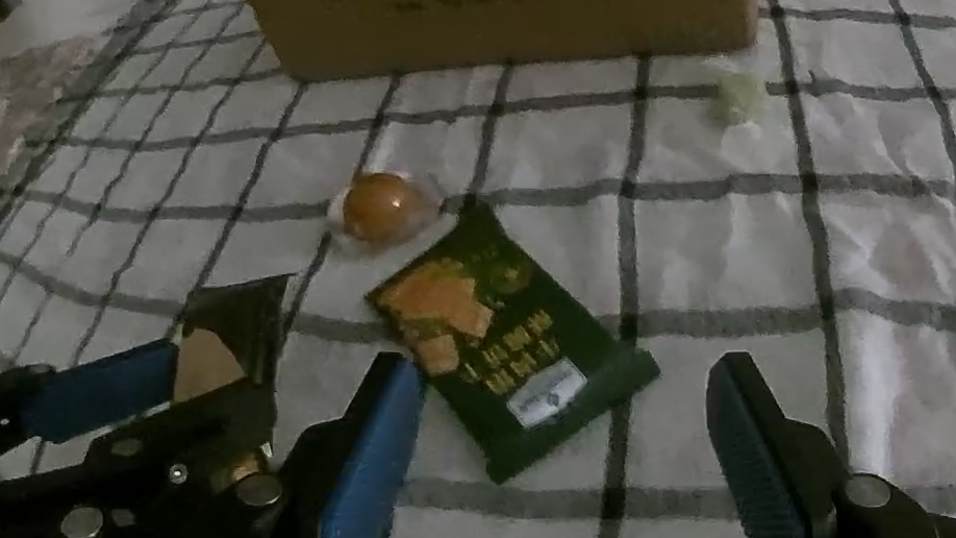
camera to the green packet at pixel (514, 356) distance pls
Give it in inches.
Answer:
6.8 inches, roughly.
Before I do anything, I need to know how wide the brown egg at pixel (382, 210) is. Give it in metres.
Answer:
I'd put it at 0.030 metres.
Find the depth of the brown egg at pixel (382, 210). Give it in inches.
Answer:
Roughly 9.0 inches from the viewpoint.
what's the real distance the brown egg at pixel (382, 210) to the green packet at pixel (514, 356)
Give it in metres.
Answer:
About 0.085 metres.
